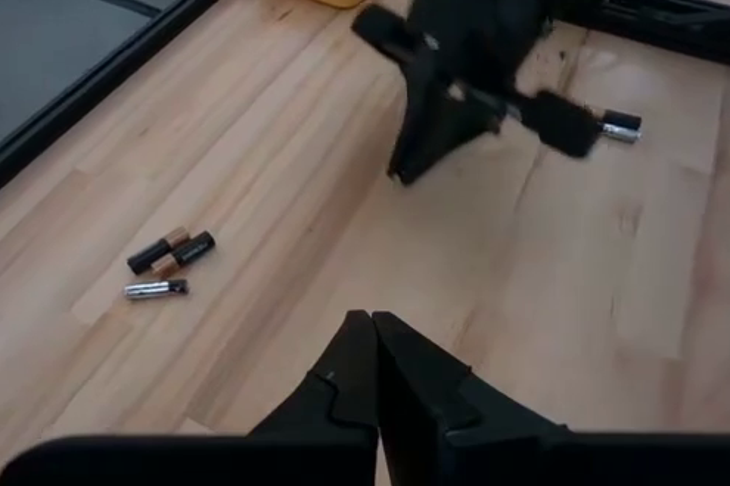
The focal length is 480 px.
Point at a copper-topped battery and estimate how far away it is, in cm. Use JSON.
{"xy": [165, 245], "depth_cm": 35.3}
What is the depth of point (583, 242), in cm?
36.5
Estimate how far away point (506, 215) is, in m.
0.380
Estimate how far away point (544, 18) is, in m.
0.301
